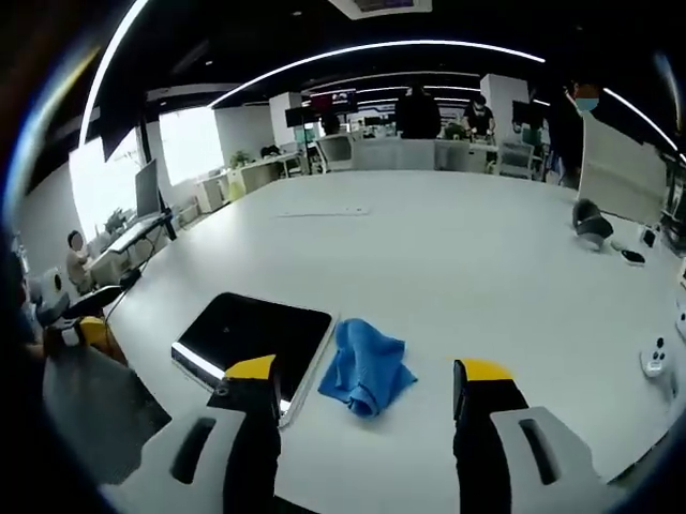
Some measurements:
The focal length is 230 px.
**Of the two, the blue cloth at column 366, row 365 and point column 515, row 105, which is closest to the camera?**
The blue cloth at column 366, row 365

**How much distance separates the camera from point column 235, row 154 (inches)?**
146.1 in

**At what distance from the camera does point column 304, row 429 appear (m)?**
0.162 m

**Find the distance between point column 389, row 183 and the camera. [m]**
0.837 m

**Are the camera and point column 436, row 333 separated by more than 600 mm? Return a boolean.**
False

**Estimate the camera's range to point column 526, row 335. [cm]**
20.7 cm

